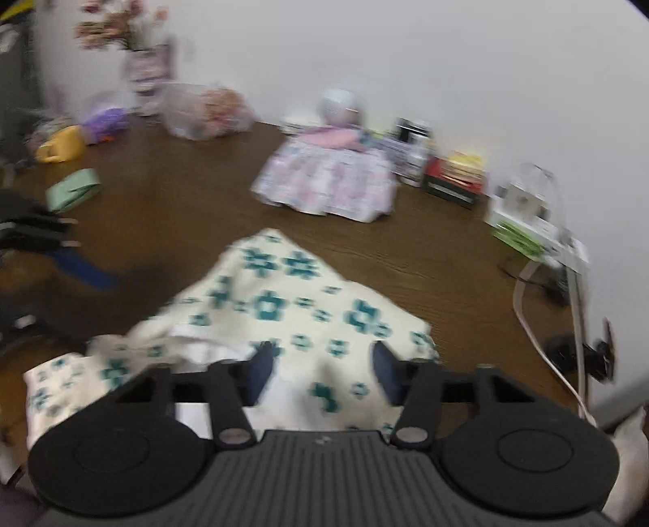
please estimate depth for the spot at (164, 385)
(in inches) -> 2.8 inches.
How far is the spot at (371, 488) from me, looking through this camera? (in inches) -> 1.7 inches.
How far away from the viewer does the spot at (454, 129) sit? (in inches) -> 20.0 inches.
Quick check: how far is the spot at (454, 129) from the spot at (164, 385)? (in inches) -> 24.2 inches.
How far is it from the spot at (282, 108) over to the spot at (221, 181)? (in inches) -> 12.5 inches.
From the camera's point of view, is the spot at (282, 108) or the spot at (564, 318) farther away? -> The spot at (282, 108).
